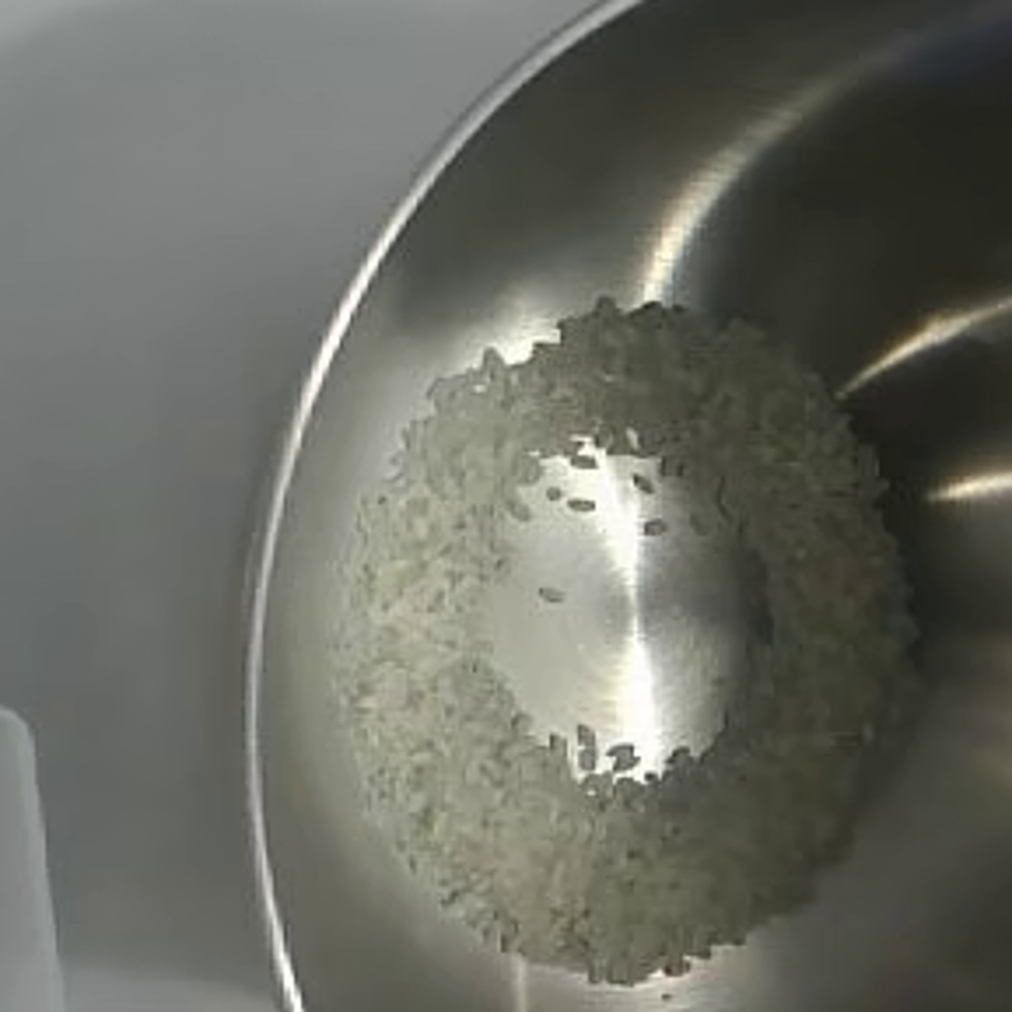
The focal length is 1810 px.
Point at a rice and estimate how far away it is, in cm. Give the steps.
Pixel: (586, 863)
Endpoints: (549, 960), (699, 319)
Apparent span = √((699 − 549)² + (960 − 319)²) = 658 px
Real span ≈ 12.4 cm
Depth = focal length × real span / apparent span = 1810 × 12.4 / 658 = 34.1 cm
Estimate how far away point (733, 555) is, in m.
0.352
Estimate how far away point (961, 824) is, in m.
0.346
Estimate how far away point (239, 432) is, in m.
0.314
